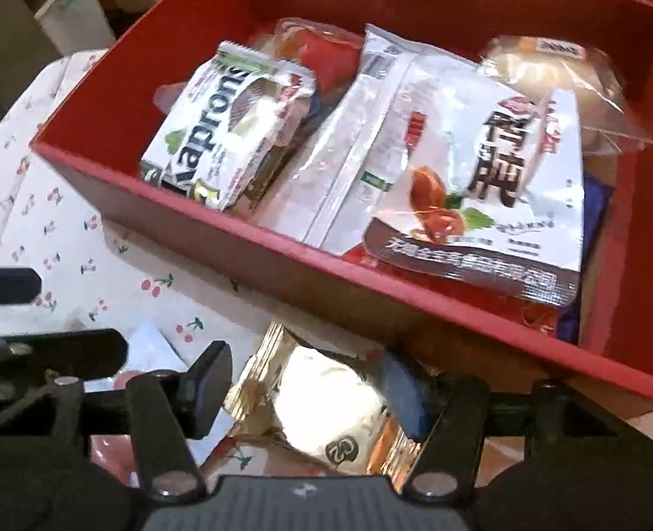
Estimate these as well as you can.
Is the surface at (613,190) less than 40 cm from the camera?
yes
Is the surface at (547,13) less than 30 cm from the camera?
yes
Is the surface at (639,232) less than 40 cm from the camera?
yes
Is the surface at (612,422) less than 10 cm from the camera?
yes
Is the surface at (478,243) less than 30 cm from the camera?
yes
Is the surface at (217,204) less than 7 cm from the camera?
no
